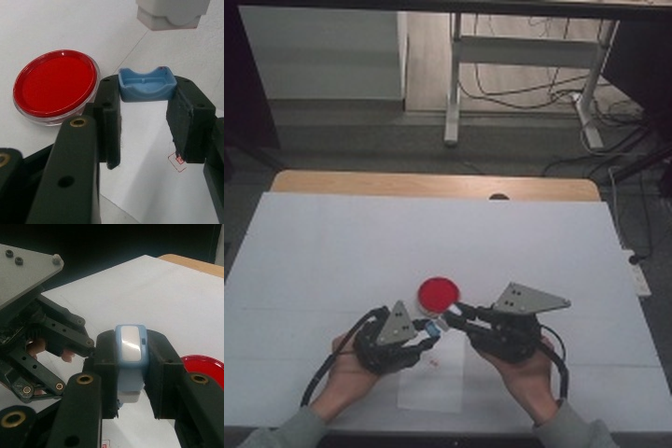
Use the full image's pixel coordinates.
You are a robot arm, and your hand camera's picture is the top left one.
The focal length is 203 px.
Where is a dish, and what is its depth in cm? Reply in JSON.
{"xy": [57, 86], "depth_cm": 18.1}
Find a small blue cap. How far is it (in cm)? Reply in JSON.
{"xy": [146, 84], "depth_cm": 9.4}
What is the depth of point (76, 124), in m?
0.08
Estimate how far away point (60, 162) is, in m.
0.06
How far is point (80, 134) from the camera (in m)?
0.07
